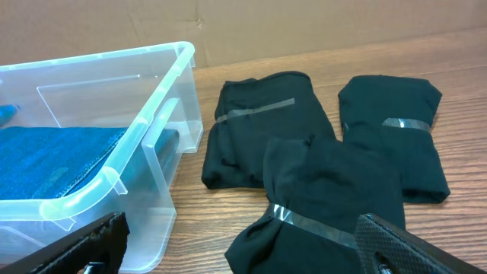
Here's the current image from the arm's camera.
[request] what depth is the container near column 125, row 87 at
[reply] It's 39.9 cm away.
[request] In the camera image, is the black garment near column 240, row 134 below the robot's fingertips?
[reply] No.
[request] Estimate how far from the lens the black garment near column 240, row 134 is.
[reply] Estimated at 32.6 cm.
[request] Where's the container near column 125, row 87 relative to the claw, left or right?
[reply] left
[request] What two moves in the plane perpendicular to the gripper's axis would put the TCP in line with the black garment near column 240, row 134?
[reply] Move the gripper 0.2 cm left and 6.2 cm down.
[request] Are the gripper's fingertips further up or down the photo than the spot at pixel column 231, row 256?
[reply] The gripper's fingertips are further up in the photo.
